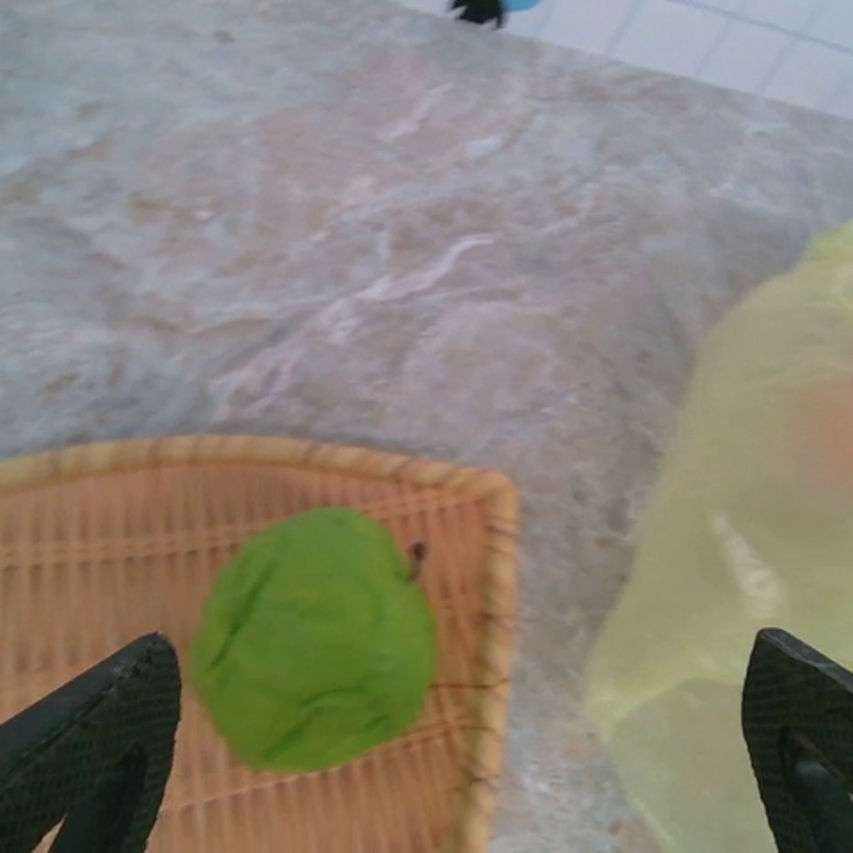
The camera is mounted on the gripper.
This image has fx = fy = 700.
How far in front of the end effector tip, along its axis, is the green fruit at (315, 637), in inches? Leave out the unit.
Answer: 2.4
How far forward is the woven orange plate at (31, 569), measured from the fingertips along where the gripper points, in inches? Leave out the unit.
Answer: 4.0
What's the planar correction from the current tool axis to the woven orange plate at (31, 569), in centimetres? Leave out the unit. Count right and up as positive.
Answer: [-13.4, -6.5]
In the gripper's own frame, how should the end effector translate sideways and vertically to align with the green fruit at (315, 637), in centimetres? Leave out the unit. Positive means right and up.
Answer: [-3.6, -5.4]
